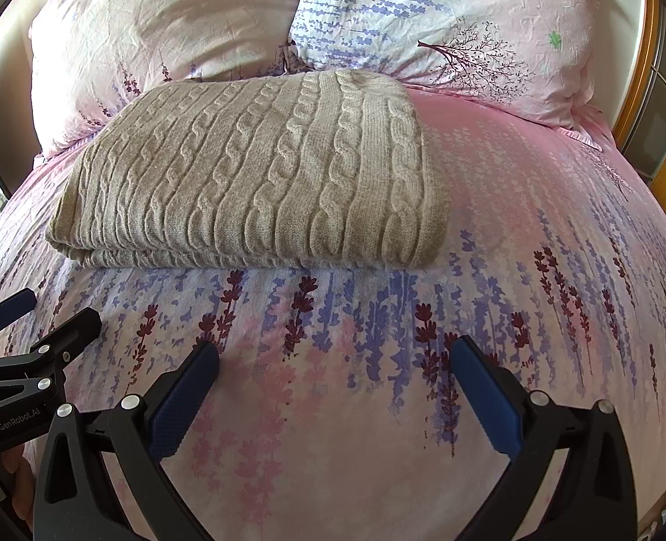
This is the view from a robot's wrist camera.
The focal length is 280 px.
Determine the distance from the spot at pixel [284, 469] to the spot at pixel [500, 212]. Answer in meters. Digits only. 0.190
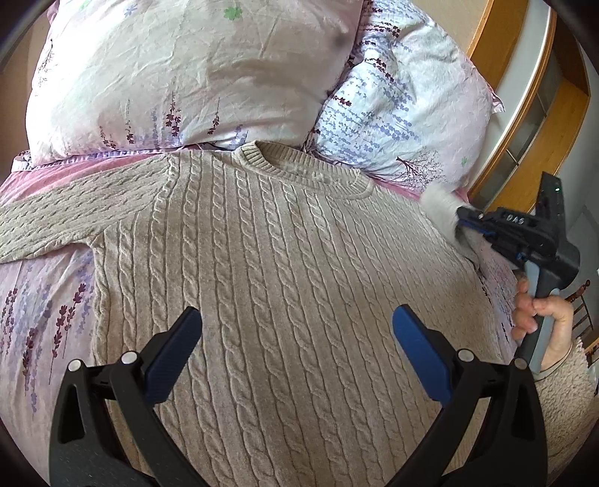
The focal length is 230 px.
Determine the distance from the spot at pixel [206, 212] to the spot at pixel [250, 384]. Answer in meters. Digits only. 0.166
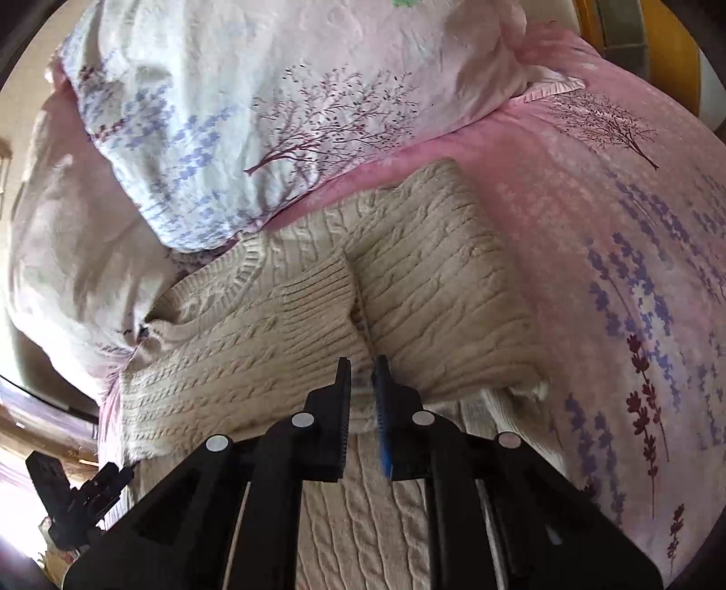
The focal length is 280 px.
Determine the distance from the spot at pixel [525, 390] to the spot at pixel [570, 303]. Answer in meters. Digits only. 0.059
